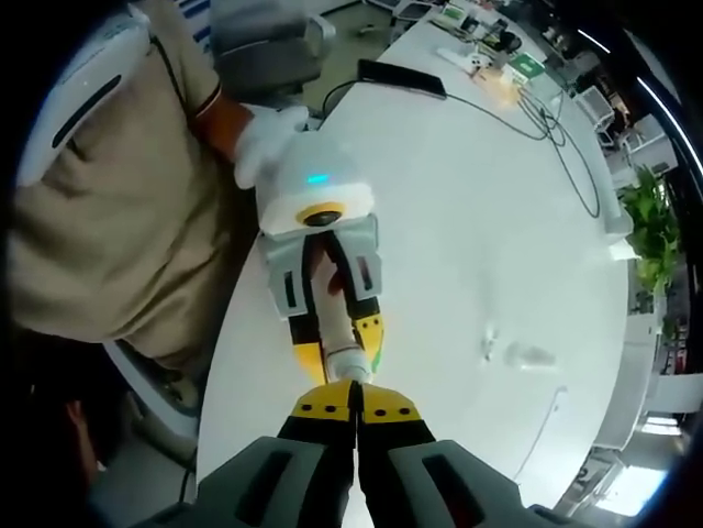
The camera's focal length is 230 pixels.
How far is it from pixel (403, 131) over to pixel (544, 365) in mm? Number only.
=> 447
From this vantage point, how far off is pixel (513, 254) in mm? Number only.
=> 299
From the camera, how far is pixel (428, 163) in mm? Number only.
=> 285
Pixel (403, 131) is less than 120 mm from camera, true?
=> no
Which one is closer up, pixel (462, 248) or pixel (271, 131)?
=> pixel (271, 131)
